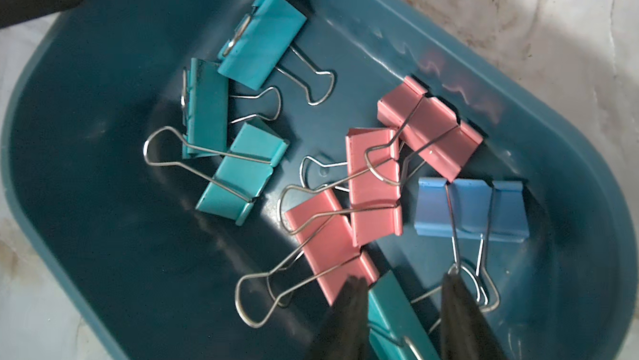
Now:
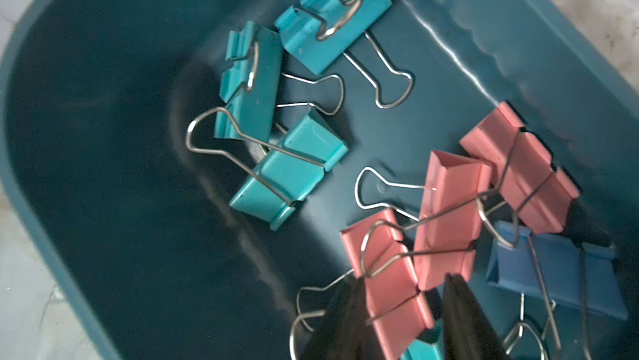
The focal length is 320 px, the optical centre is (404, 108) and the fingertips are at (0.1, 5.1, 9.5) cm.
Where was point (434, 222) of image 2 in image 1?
[352, 184]
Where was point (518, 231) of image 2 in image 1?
[438, 183]
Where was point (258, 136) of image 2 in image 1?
[215, 148]
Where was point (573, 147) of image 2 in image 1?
[469, 101]
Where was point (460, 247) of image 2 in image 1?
[386, 205]
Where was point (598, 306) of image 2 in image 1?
[504, 229]
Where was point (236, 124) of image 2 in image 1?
[187, 140]
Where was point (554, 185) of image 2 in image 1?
[459, 136]
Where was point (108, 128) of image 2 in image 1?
[95, 163]
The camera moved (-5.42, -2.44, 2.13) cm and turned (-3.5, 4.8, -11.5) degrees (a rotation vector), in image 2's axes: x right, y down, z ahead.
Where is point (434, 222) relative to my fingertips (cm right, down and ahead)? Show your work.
In image 1: (352, 184)
Lens distortion: small
With the camera's turn undone = (352, 184) rotated by (3.5, -4.8, 11.5) degrees = (313, 150)
Shift in x = 313 − 434 = -121 px
Pixels from centre = 313 − 404 = -91 px
Depth = (focal length × move right − pixels from centre × move ahead) ÷ shift = (320 × (-5.42) − (-91) × 2.13) ÷ (-121) = (-1734.4 − (-193.83)) ÷ (-121) = -1540.57 ÷ (-121) = 12.7 cm
Right of the camera ≈ 1.2 cm
Down from the camera ≈ 4.2 cm
From the fingertips = (right, down, depth) − fingertips = (1.2, 4.2, 12.7) − (0.1, 5.1, 9.5) = (1.1, -0.9, 3.2) cm
Between the fingers? no
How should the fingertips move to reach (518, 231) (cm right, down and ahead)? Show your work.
In image 1: (438, 183)
Lens distortion: small
With the camera's turn undone = (438, 183) rotated by (3.5, -4.8, 11.5) degrees = (398, 165)
Shift in x = 398 − 518 = -120 px
Pixels from centre = 398 − 404 = -6 px
Depth = (focal length × move right − pixels from centre × move ahead) ÷ shift = (320 × (-5.42) − (-6) × 2.13) ÷ (-120) = (-1734.4 − (-12.78)) ÷ (-120) = -1721.62 ÷ (-120) = 14.3 cm
Right of the camera ≈ 5.1 cm
Down from the camera ≈ 5.1 cm
From the fingertips = (right, down, depth) − fingertips = (5.1, 5.1, 14.3) − (0.1, 5.1, 9.5) = (5.0, 0.0, 4.8) cm
Between the fingers? no
